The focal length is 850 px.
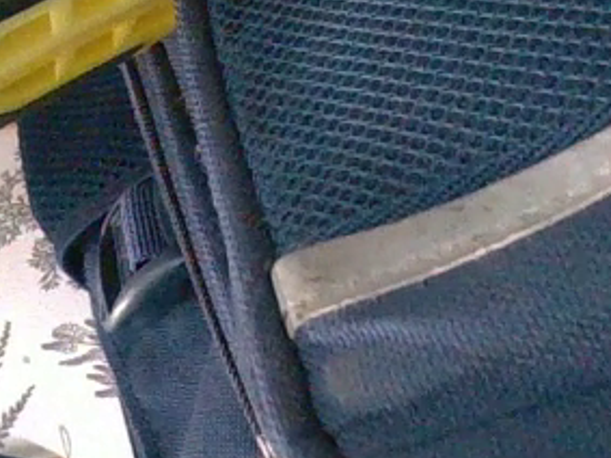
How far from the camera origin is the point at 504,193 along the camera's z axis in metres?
0.087

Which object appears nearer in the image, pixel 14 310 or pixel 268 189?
pixel 268 189

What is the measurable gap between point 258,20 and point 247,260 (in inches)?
1.49

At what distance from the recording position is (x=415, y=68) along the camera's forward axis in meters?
0.099

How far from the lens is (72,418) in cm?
23.9

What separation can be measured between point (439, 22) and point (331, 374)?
0.043m

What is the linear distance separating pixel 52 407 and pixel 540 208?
0.639ft

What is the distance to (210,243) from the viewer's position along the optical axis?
0.103 metres

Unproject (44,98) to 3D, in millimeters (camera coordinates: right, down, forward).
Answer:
(-42, -21, 137)

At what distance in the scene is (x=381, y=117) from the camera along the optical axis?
99 millimetres

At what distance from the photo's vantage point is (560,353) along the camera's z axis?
76 mm

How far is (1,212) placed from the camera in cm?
29.8

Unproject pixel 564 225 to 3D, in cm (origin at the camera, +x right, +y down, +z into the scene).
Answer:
(2.4, 0.0, 8.2)

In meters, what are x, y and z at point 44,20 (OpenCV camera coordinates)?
(-0.034, -0.027, 0.110)

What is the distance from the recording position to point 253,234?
9.6 cm

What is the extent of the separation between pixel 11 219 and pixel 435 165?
0.765 ft

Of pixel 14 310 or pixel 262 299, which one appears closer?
pixel 262 299

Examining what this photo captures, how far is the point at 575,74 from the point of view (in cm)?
9.1
